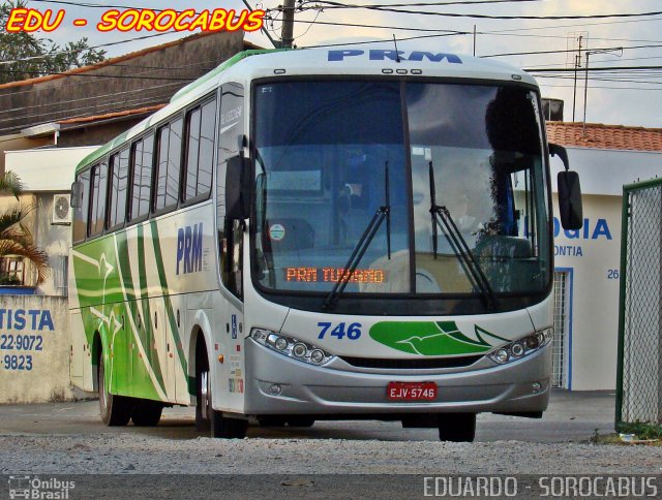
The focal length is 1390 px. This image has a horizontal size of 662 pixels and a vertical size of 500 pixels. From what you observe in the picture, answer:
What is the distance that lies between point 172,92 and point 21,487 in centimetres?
3552

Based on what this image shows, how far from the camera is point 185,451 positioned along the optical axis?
33.4 feet

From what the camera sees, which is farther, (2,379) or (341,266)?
(2,379)

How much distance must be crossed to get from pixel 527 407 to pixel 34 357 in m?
16.9

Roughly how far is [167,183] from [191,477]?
6615 mm

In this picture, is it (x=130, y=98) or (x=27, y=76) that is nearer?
(x=130, y=98)

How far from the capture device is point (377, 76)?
11680mm

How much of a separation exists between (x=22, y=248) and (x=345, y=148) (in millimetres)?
24902

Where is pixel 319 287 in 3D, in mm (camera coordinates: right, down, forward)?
(-94, 300, 11008)

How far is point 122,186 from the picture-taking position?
57.2ft

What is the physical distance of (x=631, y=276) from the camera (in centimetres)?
1338

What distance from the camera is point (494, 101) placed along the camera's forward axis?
38.8 feet

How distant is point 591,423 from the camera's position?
760 inches

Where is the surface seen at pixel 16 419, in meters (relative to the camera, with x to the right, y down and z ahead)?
(-4.86, 2.62, 21.38)

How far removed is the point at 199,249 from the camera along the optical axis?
42.1ft

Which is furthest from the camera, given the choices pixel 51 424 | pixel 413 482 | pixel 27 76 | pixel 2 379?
pixel 27 76

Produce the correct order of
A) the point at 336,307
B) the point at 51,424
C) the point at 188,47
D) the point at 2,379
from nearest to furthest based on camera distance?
the point at 336,307 → the point at 51,424 → the point at 2,379 → the point at 188,47

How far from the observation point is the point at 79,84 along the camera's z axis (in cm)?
4544

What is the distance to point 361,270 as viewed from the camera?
11047mm

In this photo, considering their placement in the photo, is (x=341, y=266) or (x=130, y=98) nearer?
(x=341, y=266)

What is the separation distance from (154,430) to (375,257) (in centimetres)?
742

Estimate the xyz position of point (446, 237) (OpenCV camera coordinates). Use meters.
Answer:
(0.94, -0.10, 11.24)

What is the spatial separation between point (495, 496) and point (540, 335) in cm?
382
